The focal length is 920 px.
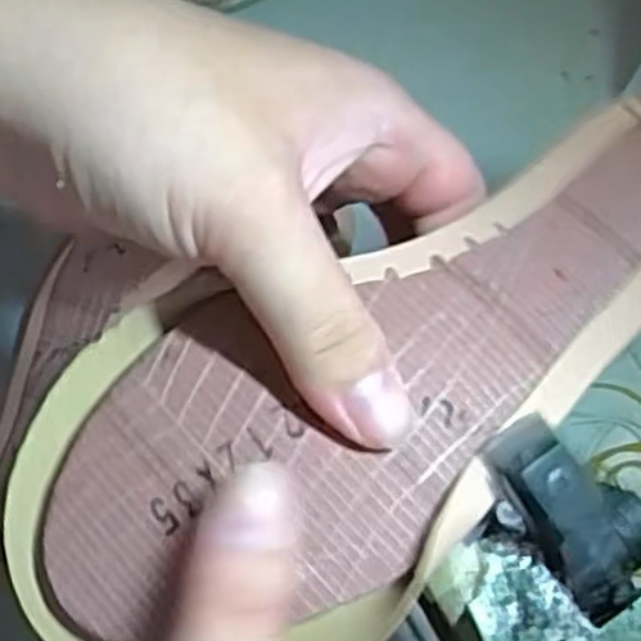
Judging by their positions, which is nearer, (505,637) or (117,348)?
(505,637)

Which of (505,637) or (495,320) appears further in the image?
(495,320)

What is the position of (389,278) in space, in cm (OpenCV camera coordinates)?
(1.6, -1.0, 22.1)

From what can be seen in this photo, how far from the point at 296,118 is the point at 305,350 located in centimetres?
4.9

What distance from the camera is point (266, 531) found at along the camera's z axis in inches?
7.41

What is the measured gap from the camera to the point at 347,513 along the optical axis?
20.0cm

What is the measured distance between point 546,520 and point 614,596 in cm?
3.1

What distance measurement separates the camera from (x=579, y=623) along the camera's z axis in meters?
0.202

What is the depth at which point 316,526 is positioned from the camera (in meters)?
0.200

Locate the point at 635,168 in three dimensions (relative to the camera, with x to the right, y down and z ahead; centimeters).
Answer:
(8.6, -4.1, 26.2)

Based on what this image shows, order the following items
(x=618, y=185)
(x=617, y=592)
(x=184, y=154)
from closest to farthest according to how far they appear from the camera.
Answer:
(x=184, y=154), (x=617, y=592), (x=618, y=185)

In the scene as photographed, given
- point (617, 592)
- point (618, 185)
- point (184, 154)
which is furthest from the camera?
point (618, 185)

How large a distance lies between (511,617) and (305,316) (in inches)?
3.22

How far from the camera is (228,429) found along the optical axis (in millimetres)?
208

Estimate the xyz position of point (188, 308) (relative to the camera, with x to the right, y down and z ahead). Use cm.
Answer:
(-3.1, -0.3, 21.9)

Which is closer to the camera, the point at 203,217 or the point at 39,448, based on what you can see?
the point at 203,217

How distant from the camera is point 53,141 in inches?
7.29

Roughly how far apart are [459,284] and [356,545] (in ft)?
0.221

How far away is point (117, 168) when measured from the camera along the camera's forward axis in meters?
0.183

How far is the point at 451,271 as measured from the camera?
0.225 metres

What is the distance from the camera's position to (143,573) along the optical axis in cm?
20.6
